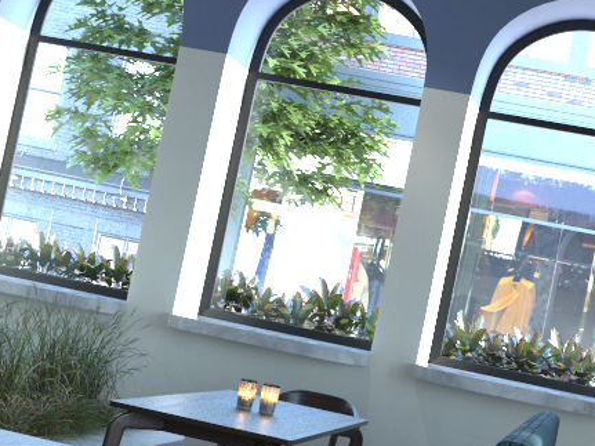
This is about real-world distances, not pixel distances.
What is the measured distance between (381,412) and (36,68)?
11.5ft

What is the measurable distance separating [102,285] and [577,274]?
3.21 m

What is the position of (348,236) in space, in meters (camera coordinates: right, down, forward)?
(0.34, 0.09, 8.09)

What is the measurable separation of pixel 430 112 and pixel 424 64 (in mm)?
662

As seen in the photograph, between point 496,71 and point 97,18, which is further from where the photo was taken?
point 97,18

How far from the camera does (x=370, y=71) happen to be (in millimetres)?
8181

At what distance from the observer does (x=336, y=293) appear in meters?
8.08

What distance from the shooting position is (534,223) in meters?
7.80

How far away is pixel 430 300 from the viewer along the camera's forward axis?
7461mm

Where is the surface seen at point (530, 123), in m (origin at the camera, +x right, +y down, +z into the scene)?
(1.51, -0.64, 7.85)

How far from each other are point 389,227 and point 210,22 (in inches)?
68.7

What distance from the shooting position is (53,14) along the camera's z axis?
8792 millimetres

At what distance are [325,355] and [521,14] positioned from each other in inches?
94.6

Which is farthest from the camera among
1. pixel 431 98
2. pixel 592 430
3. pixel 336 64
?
pixel 336 64

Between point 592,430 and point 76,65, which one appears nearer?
point 592,430

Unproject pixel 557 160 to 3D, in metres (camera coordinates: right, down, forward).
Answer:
(1.67, -0.40, 7.81)

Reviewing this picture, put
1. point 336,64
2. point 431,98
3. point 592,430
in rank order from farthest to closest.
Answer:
point 336,64 → point 431,98 → point 592,430

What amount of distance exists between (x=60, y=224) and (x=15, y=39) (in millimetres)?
1297

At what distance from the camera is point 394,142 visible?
8090mm

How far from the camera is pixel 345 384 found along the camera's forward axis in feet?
24.6

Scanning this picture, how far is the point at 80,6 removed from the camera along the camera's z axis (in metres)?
8.75

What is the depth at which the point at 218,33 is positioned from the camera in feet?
26.1

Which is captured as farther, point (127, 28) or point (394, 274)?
point (127, 28)
